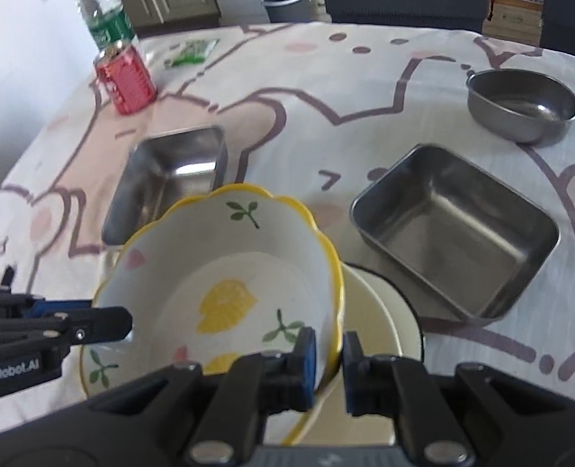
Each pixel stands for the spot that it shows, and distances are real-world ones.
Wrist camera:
### Let me check the distance from the spot at x=72, y=173 to the spot at x=272, y=1.
186.4 centimeters.

### Let me check the distance from the spot at x=358, y=130 to the spot at x=446, y=287.
19.4 centimeters.

### Let me check the distance from the spot at x=424, y=124 to the spot at x=216, y=449.
39.2 centimeters.

### At what distance from the camera does the spot at x=358, y=130 appear?
40.0 centimeters.

### Work out how far the spot at x=72, y=173 is from the camera's viewpoint.
48.1 centimeters.

### hey which is further back, the spot at x=89, y=10 or the spot at x=216, y=449
The spot at x=89, y=10.

